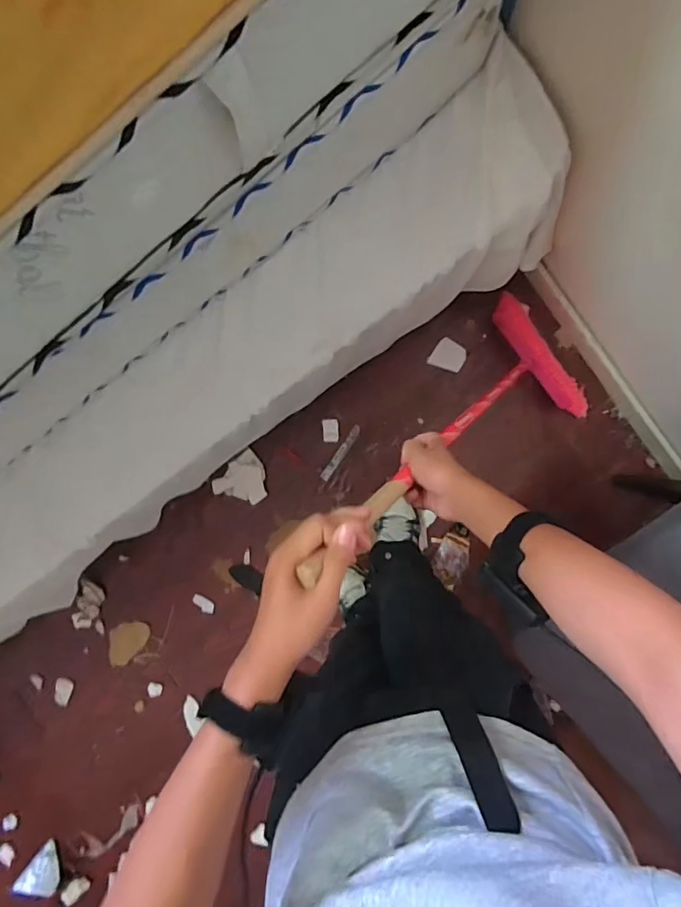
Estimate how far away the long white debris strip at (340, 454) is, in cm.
129.6
